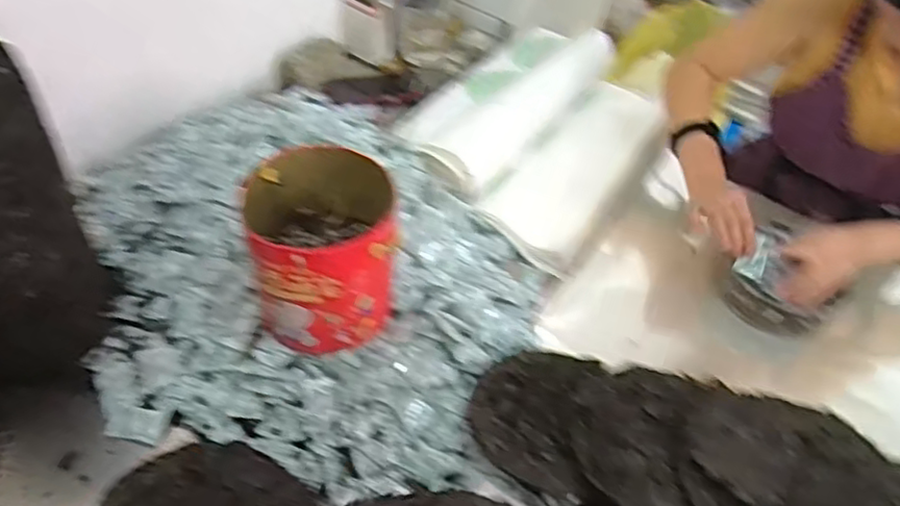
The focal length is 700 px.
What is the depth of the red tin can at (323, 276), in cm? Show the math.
Edges: (319, 145), (319, 354)
Actual size: about 23.8 cm
Size in the image = 354 - 145 = 209 px
Depth = focal length * actual size / size in the image = 700 * 23.8 / 209 = 79.7 cm
